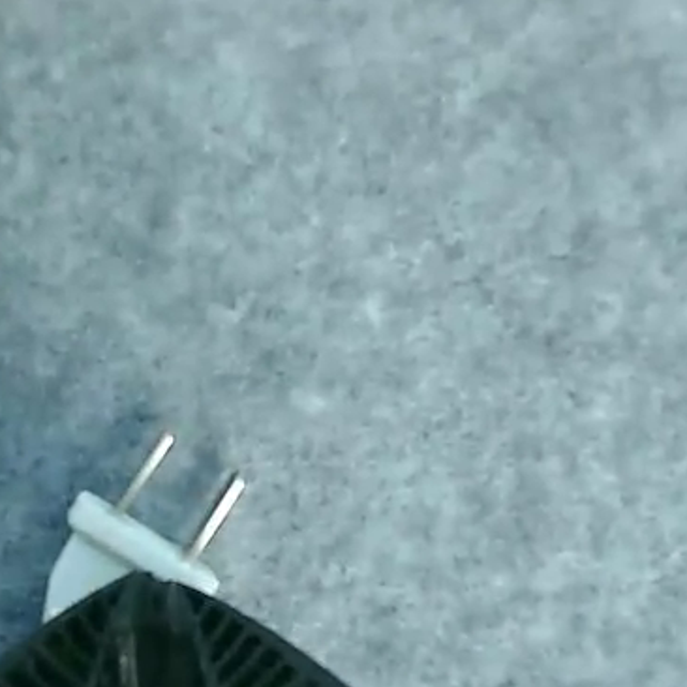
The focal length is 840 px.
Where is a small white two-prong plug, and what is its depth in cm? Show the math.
Pixel: (111, 545)
Edges: (68, 517), (202, 552)
Size in the image = √((202 − 68)² + (552 − 517)²) = 138 px
Physical size ≈ 2.2 cm
Depth = focal length × physical size ÷ size in the image = 840 × 2.2 ÷ 138 = 13.4 cm
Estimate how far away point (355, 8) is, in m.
0.141
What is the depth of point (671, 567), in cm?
14.2
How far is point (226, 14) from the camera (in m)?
0.139
